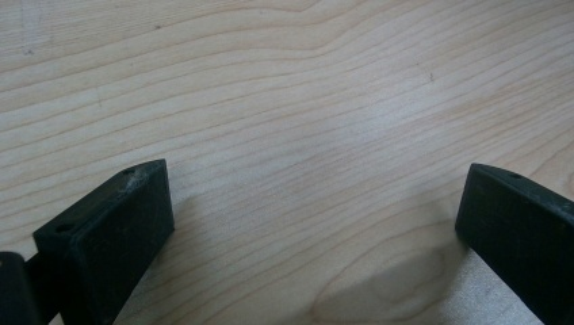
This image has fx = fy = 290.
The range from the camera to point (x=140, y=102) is 11.7 cm.
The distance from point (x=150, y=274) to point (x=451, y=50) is 14.8 cm.
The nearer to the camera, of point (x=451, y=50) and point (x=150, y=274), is point (x=150, y=274).
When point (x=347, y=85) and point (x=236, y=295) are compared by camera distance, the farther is point (x=347, y=85).
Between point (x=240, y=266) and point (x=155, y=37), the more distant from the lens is point (x=155, y=37).
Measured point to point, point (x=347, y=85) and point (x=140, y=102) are 8.4 cm apart.
